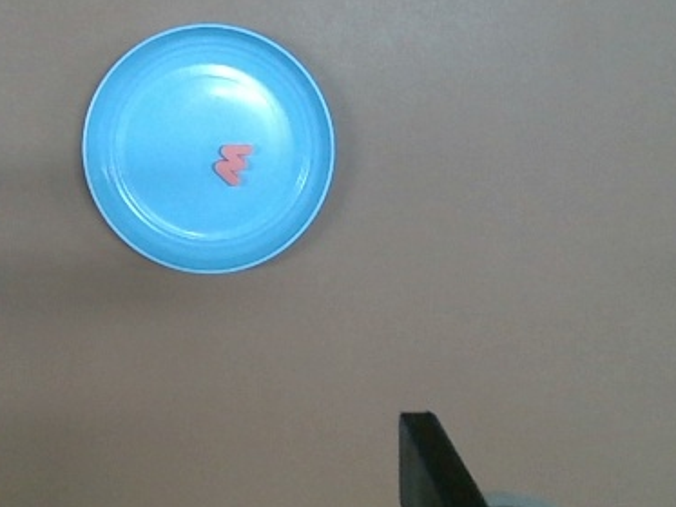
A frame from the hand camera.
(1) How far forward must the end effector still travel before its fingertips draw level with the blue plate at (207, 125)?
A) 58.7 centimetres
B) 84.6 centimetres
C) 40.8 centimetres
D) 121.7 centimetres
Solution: C)
